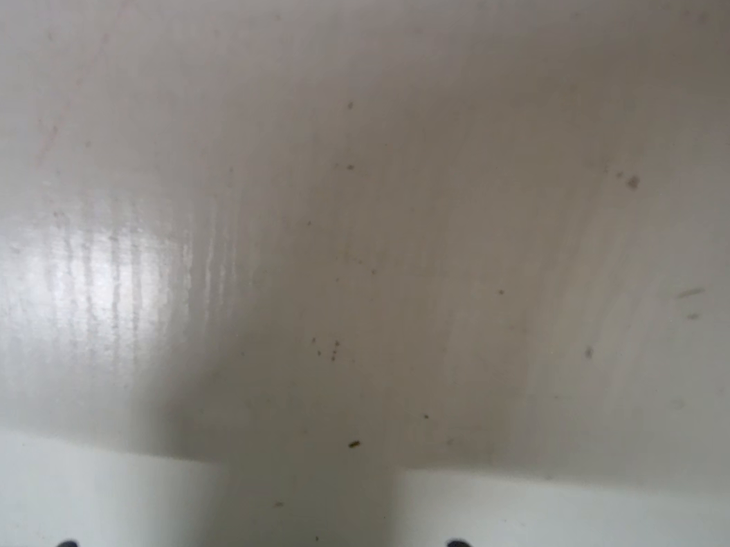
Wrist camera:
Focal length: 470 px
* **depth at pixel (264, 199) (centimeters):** 9
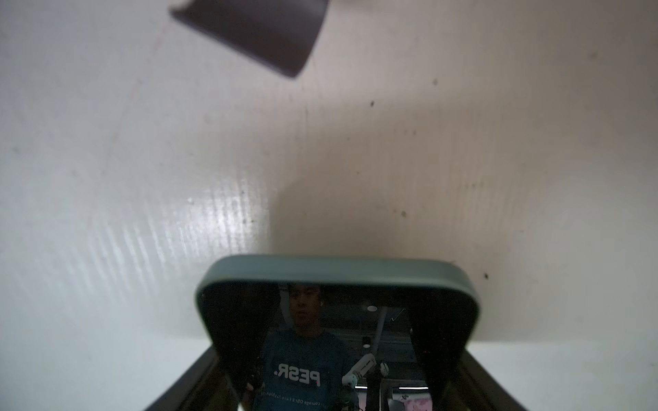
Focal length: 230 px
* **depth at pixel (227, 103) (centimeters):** 6
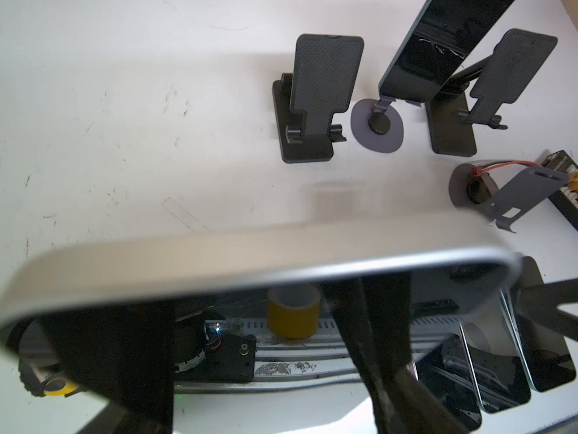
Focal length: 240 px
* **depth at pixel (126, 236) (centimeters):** 25
